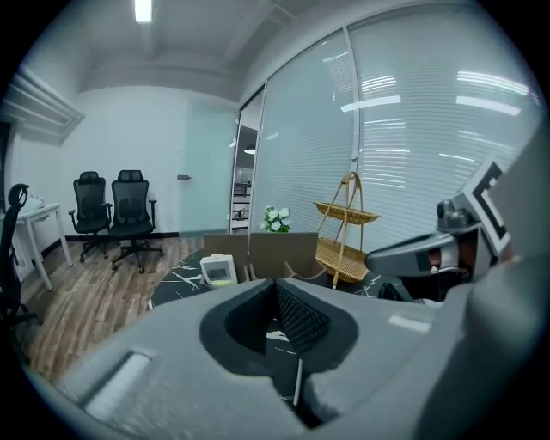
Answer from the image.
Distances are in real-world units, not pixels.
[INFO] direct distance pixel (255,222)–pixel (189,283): 1190 mm
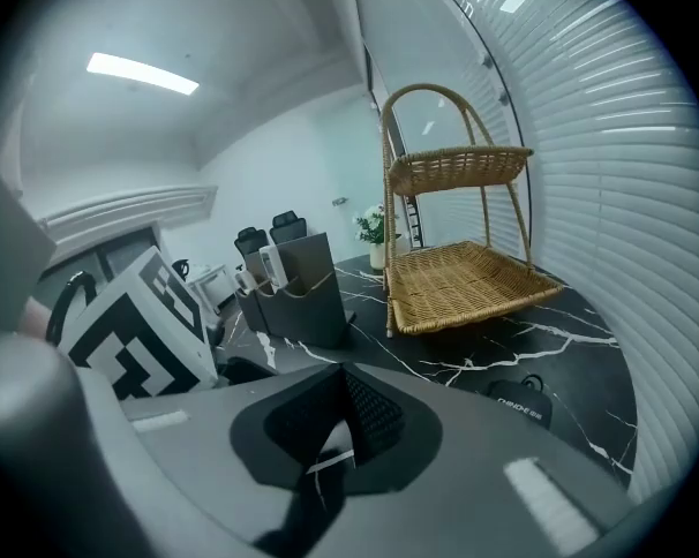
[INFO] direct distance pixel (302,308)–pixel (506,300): 299 mm
